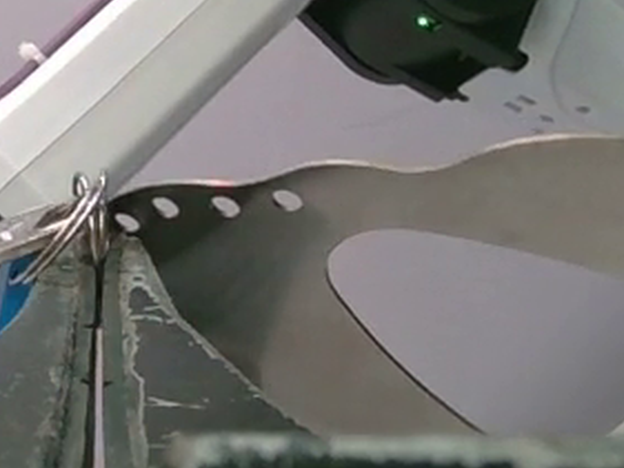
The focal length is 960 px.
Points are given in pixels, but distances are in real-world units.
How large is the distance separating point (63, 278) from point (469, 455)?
0.092 meters

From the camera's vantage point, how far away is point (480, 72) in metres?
0.428

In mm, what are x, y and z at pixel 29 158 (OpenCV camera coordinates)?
(-99, -26, 324)

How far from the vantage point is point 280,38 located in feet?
2.615

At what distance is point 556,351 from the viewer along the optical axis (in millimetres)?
893

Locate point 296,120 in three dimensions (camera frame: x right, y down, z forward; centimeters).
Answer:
(-1.6, -9.7, 82.4)

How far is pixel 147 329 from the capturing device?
103 mm

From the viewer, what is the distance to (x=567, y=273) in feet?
2.840

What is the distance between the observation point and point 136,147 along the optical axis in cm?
34.3

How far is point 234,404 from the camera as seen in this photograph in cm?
8.5

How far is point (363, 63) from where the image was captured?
439 mm

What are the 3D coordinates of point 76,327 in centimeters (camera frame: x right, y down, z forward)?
(-2.6, 1.0, 10.3)

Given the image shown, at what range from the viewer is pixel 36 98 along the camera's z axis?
0.330 metres

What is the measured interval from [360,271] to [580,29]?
19.12 inches
